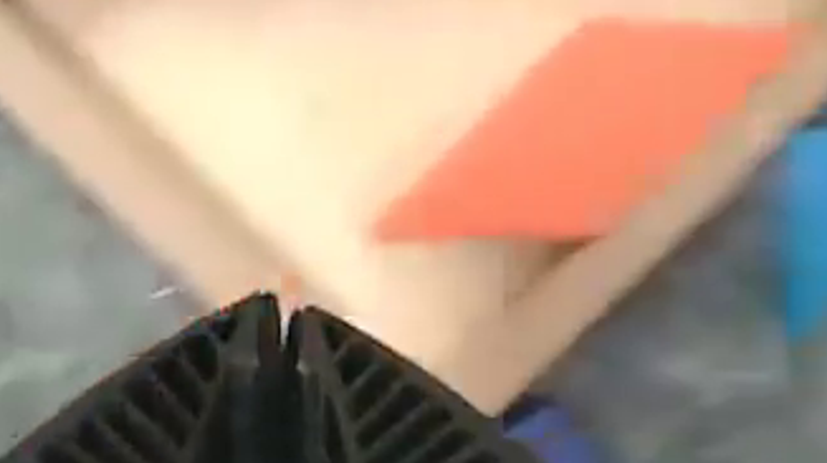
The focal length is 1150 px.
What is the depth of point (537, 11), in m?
0.184
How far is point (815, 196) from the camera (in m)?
0.185
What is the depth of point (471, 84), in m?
0.185
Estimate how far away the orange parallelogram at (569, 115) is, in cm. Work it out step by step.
True size ≈ 2.7 cm
Opposite edges: (527, 70), (643, 194)
Apparent size = √((643 − 527)² + (194 − 70)²) = 170 px
Distance = focal length × true size / apparent size = 1150 × 2.7 / 170 = 18.3 cm
